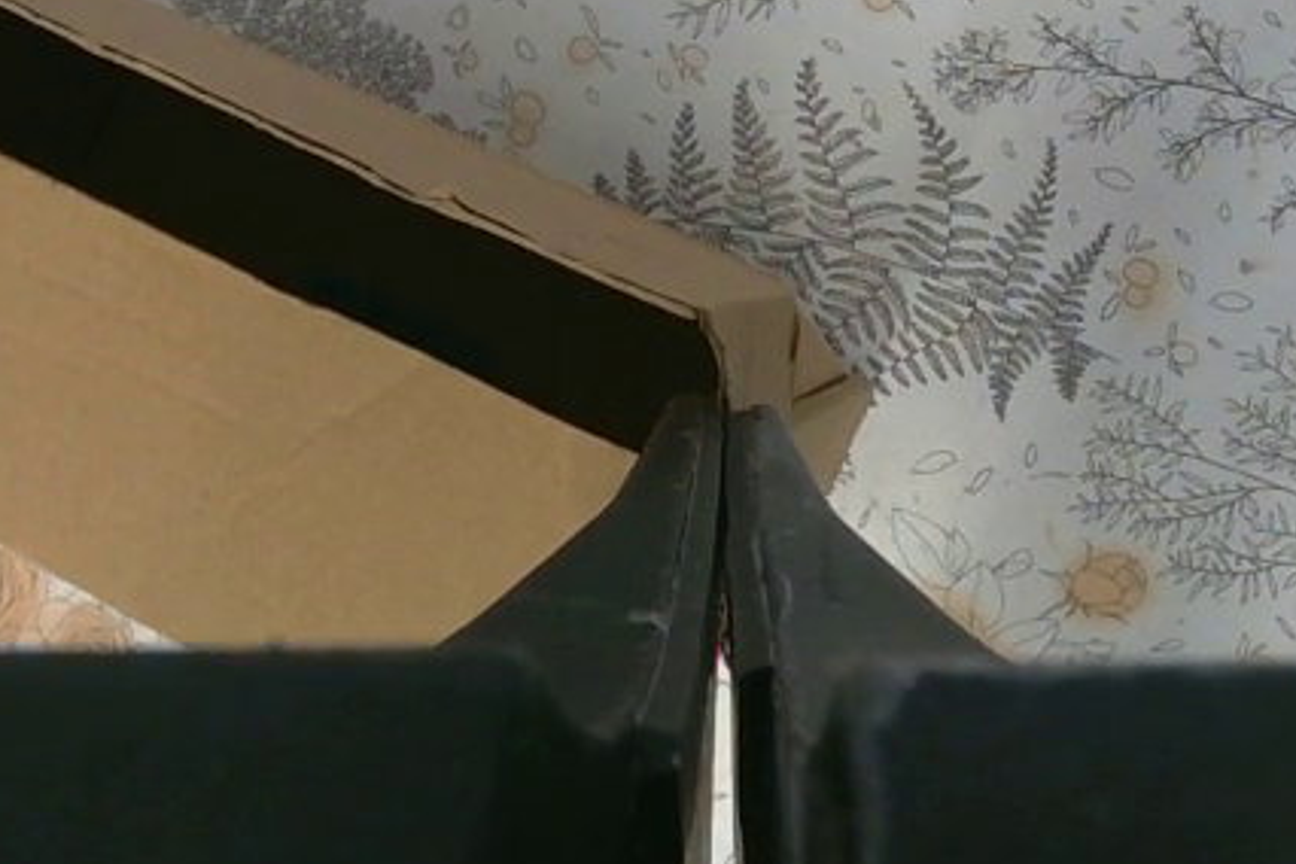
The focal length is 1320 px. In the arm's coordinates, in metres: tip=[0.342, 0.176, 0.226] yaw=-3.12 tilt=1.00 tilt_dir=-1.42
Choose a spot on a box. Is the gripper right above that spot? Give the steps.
Box: at (260, 351)
Going straight down, the gripper lands at: (886, 419)
Offset right in the picture: about -0.078 m
Offset up in the picture: about 0.012 m
Picture right, in the arm's axes = (cos(yaw), sin(yaw)) = (cos(-3.12), sin(-3.12)) = (-1.000, -0.022)
Picture up, in the arm's axes = (-sin(yaw), cos(yaw)) = (0.022, -1.000)
Move = offset right * picture right + offset up * picture up = -0.078 * (-1.000, -0.022) + 0.012 * (0.022, -1.000) = (0.078, -0.010) m
New position = tip + move = (0.342, 0.176) + (0.078, -0.010) = (0.420, 0.166) m
Length of the move = sqrt(0.078^2 + (-0.010)^2) = 0.079 m
Lined up (within 0.02 m)? 0.079 >= 0.02, so no
